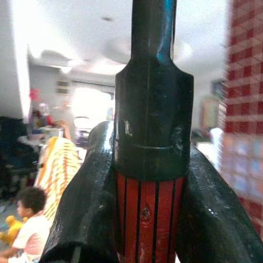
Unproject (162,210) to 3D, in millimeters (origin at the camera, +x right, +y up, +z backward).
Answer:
(9, -22, -62)

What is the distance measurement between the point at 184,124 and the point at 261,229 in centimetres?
61.1

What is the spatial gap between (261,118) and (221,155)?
0.154 m

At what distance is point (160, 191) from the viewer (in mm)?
61

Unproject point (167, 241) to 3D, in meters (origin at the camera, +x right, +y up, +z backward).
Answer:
(0.010, -0.031, -0.064)

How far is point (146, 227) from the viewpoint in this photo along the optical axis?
6.3 cm

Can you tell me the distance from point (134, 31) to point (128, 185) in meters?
0.042

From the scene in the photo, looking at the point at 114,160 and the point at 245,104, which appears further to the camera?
the point at 245,104

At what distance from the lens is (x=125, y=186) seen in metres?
0.062

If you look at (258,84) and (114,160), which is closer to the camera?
(114,160)

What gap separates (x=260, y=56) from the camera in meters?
0.662

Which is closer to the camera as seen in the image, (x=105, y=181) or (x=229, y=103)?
(x=105, y=181)

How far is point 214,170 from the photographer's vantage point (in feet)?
0.202

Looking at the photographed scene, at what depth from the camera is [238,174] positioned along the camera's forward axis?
24.68 inches

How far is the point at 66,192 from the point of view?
0.196 ft

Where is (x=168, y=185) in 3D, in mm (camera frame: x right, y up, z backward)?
(10, -15, -61)

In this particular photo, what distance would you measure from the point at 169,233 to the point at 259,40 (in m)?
0.774

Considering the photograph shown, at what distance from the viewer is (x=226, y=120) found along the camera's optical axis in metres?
0.725

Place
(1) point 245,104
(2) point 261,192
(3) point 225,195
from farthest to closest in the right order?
(1) point 245,104
(2) point 261,192
(3) point 225,195

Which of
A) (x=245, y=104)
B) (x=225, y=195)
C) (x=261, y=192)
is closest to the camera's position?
(x=225, y=195)

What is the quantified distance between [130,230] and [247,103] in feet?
2.308

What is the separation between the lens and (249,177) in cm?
59.2
